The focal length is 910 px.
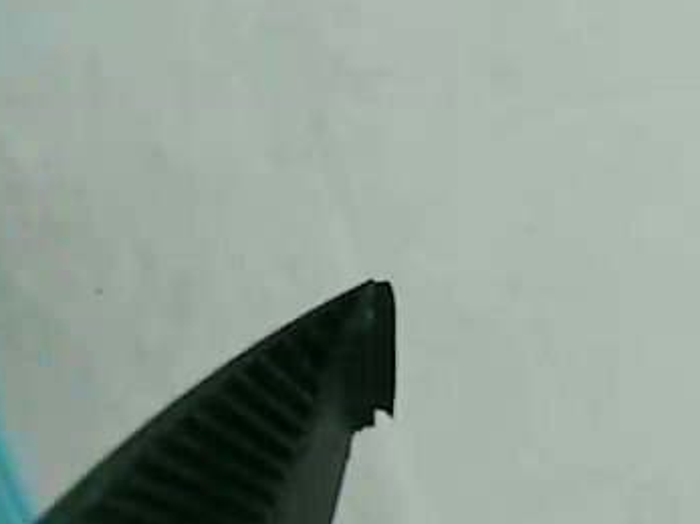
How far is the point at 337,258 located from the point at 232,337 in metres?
0.04

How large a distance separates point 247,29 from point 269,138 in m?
0.04

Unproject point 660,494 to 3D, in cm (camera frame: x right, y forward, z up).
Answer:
(10.9, 32.4, -8.1)

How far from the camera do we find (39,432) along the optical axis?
0.32 m

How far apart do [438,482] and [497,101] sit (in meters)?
0.14

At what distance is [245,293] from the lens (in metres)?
0.33

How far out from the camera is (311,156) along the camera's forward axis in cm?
33.4

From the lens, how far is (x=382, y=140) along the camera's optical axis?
1.099 feet

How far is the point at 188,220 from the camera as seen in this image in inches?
13.04

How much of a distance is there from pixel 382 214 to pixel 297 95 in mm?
54

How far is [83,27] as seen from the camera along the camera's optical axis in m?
0.34

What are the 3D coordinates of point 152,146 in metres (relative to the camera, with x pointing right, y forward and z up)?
(-0.071, 0.334, 0.042)

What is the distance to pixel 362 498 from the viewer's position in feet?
1.06

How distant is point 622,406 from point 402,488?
8.3 cm

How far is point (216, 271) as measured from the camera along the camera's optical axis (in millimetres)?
329

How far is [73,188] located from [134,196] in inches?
0.84

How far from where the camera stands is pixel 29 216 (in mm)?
331

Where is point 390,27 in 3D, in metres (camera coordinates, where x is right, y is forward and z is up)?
(0.015, 0.339, 0.089)
